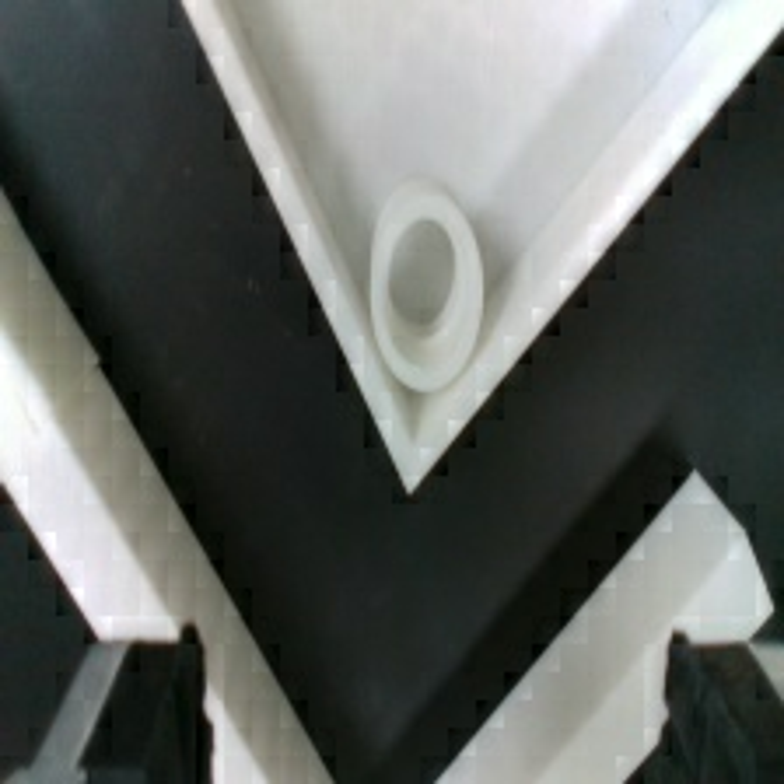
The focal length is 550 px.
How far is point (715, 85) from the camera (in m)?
0.15
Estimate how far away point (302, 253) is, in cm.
15.3
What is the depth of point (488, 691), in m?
0.21
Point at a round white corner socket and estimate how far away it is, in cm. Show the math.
Pixel: (425, 358)
Edge pixels: (372, 285), (481, 285)
Span in pixels = 481 - 372 = 109 px
True span: about 3.1 cm
Distance from the camera = focal length * true span / span in pixels = 550 * 3.1 / 109 = 15.6 cm
